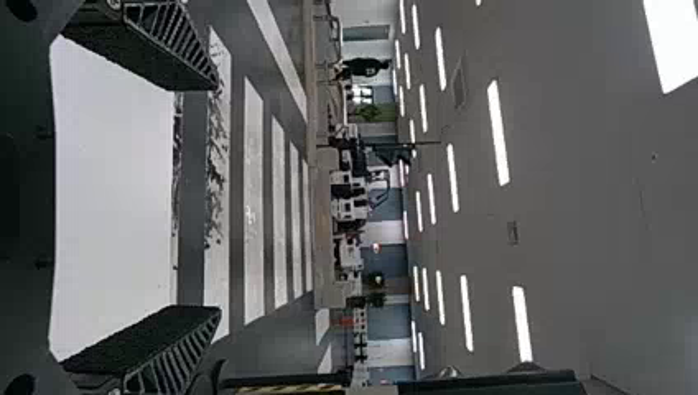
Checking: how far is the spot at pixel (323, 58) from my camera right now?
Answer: 24.7 feet
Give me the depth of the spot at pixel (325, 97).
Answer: 27.9 feet
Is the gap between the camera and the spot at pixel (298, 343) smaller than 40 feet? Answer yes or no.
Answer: yes
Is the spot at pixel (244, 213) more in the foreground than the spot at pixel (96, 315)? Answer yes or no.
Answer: no
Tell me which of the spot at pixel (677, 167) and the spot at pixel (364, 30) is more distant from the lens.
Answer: the spot at pixel (364, 30)
